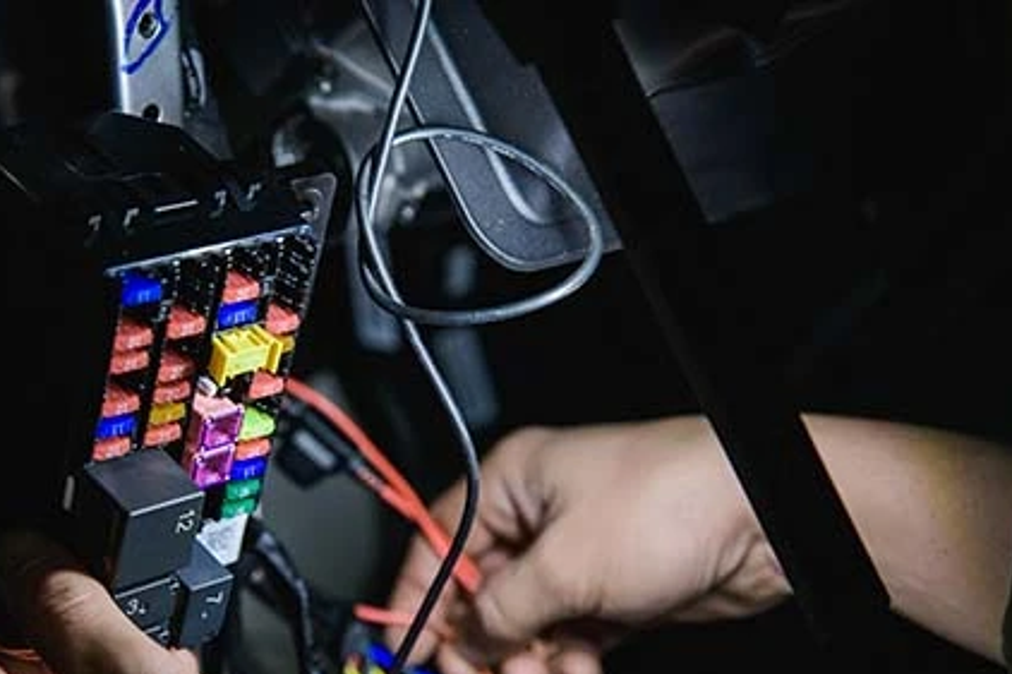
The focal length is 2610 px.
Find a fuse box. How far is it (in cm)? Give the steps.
Position in the image: (130, 348)
Edges: (116, 113), (145, 627)
Size in pixels = √((145 - 116)² + (627 - 113)²) = 515 px
Real size ≈ 12.8 cm
Distance = focal length · real size / size in pixels = 2610 · 12.8 / 515 = 64.9 cm
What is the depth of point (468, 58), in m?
0.727
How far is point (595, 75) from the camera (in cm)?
61.9
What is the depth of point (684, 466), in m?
0.823
